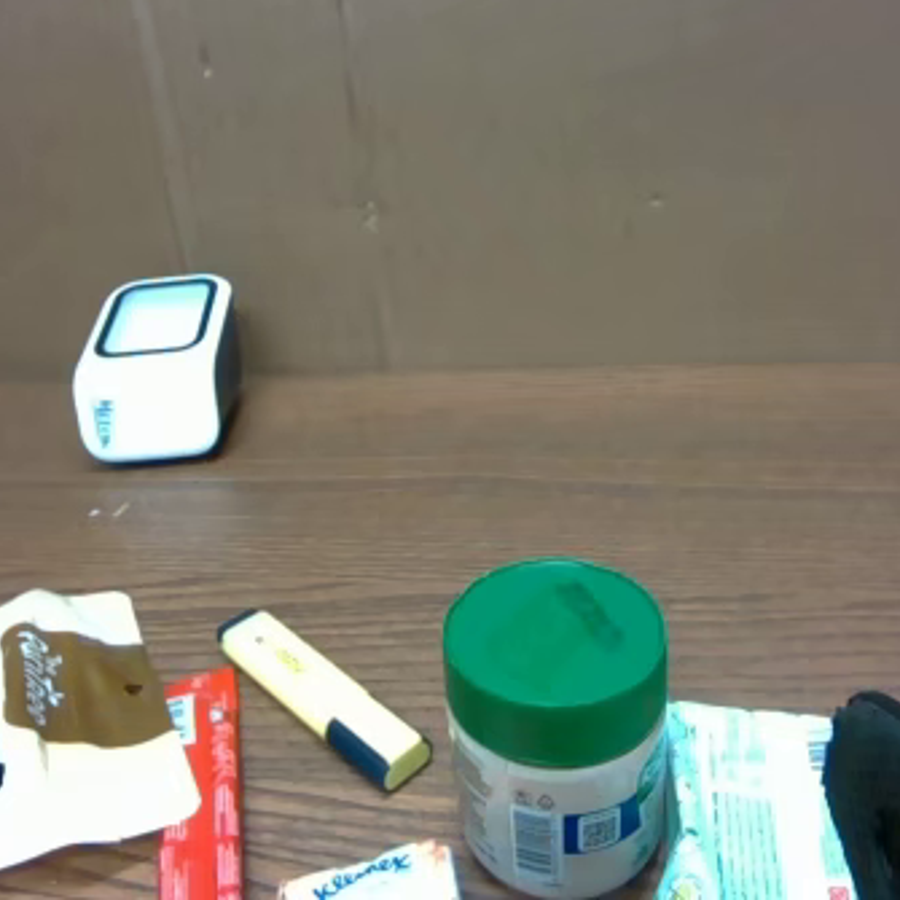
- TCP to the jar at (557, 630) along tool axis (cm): 13.2
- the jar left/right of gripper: right
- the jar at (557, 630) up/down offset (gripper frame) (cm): 9.0 down
